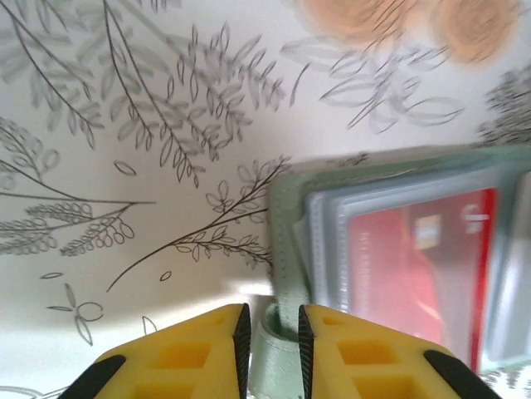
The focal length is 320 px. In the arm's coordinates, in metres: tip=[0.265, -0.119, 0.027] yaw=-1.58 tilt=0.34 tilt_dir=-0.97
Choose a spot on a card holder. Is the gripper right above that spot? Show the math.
Card holder: pixel (277, 347)
Spot straight below the gripper: (261, 293)
Offset right in the picture ≈ 0.002 m
Offset up in the picture ≈ -0.014 m
Picture right, in the arm's axes = (cos(yaw), sin(yaw)) = (cos(-1.58), sin(-1.58)) = (-0.009, -1.000)
Picture up, in the arm's axes = (-sin(yaw), cos(yaw)) = (1.000, -0.009)
Move = offset right · picture right + offset up · picture up = 0.002 · (-0.009, -1.000) + (-0.014) · (1.000, -0.009) = (-0.014, -0.002) m
New position = tip + move = (0.265, -0.119) + (-0.014, -0.002) = (0.251, -0.121) m
Distance to move = √((-0.014)² + (-0.002)²) = 0.014 m
Lined up (within 0.02 m)? 0.014 < 0.02, so yes
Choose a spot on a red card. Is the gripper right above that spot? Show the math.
Red card: pixel (419, 255)
Spot straight below the gripper: (261, 293)
Offset right in the picture ≈ 0.049 m
Offset up in the picture ≈ 0.012 m
Picture right, in the arm's axes = (cos(yaw), sin(yaw)) = (cos(-1.58), sin(-1.58)) = (-0.009, -1.000)
Picture up, in the arm's axes = (-sin(yaw), cos(yaw)) = (1.000, -0.009)
Move = offset right · picture right + offset up · picture up = 0.049 · (-0.009, -1.000) + 0.012 · (1.000, -0.009) = (0.012, -0.049) m
New position = tip + move = (0.265, -0.119) + (0.012, -0.049) = (0.277, -0.168) m
Distance to move = √(0.012² + (-0.049)²) = 0.050 m
Lined up (within 0.02 m)? 0.050 ≥ 0.02, so no
